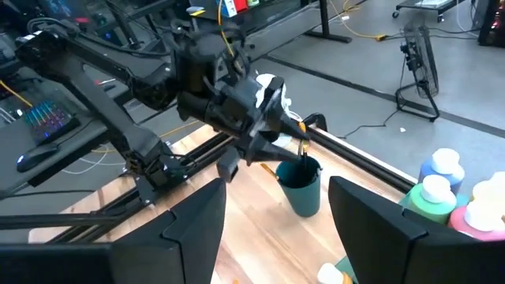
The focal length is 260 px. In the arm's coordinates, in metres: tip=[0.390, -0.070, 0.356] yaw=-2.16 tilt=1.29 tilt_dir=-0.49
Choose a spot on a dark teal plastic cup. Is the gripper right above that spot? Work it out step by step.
Dark teal plastic cup: at (298, 177)
Spot straight below the gripper: below the picture
Error right in the picture ≈ -0.022 m
Error up in the picture ≈ 0.276 m
Picture right, in the arm's axes = (cos(yaw), sin(yaw)) = (cos(-2.16), sin(-2.16)) = (-0.556, -0.831)
Picture up, in the arm's axes = (-sin(yaw), cos(yaw)) = (0.831, -0.556)
Move = error right · picture right + error up · picture up = -0.022 · (-0.556, -0.831) + 0.276 · (0.831, -0.556) = (0.242, -0.135) m
Goal = tip + move = (0.390, -0.070) + (0.242, -0.135) = (0.632, -0.205) m
Distance to move = √(0.242² + (-0.135)²) = 0.277 m
Lined up (within 0.02 m)? 0.277 ≥ 0.02, so no
